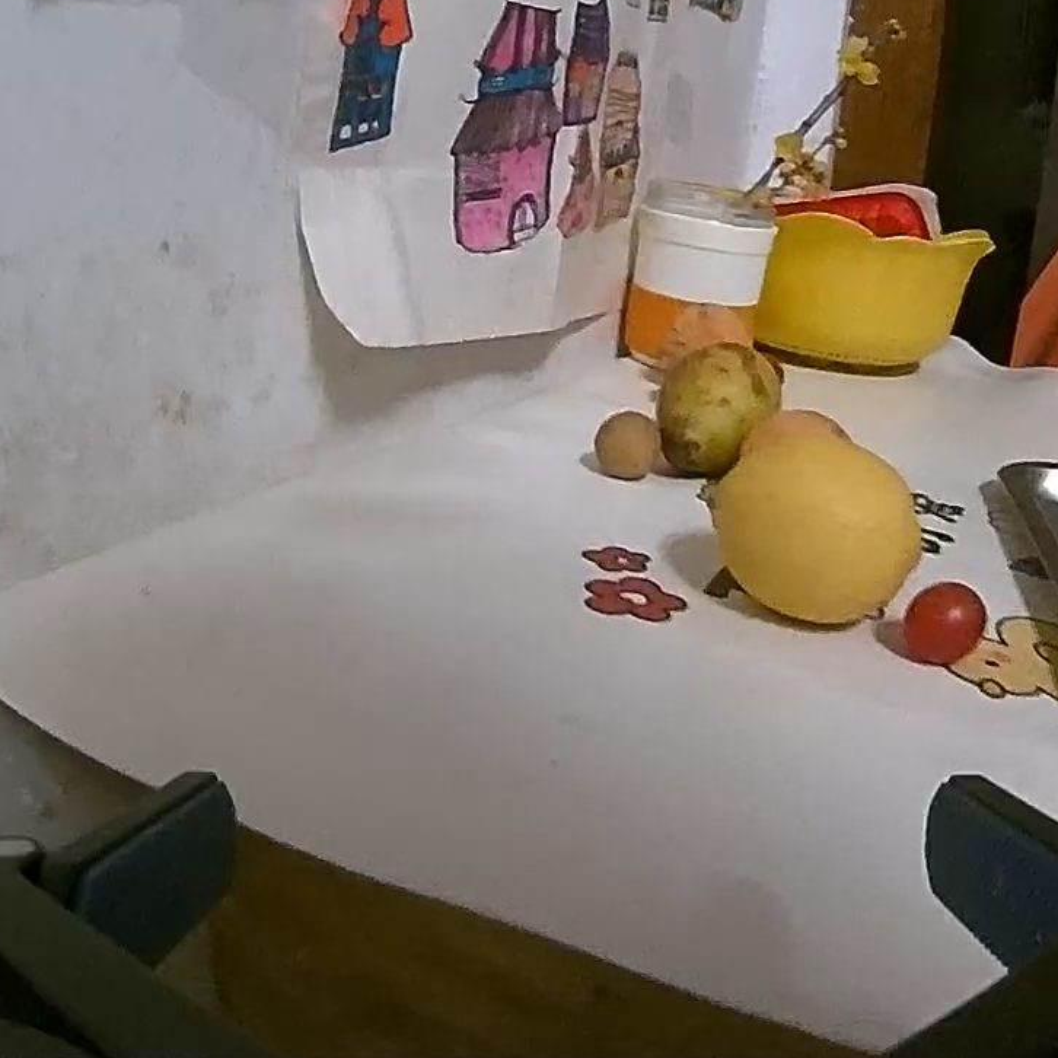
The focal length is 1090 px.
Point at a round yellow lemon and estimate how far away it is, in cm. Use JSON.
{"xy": [818, 526], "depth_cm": 30.5}
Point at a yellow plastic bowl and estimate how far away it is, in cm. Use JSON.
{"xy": [850, 296], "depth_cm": 66.9}
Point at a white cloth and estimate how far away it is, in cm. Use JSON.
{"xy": [697, 796], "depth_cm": 23.2}
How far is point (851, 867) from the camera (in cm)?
21.0
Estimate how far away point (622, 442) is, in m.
0.432
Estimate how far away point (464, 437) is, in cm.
45.7
